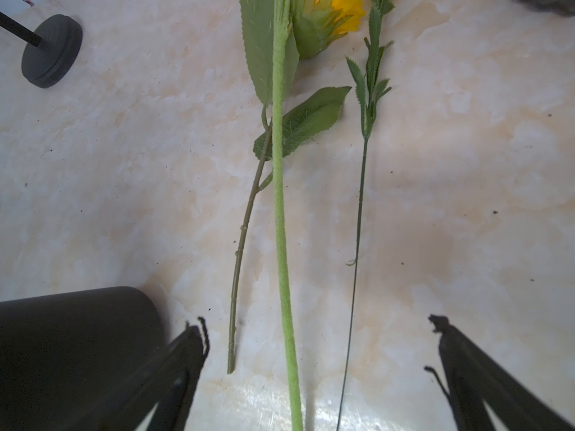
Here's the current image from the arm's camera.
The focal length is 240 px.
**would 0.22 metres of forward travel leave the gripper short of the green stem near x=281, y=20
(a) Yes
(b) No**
b

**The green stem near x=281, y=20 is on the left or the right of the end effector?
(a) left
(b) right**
a

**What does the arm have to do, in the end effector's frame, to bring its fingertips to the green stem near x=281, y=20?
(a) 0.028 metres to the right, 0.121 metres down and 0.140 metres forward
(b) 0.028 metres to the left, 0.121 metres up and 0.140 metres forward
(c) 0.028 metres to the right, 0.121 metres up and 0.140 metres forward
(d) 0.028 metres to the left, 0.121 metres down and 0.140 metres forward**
b

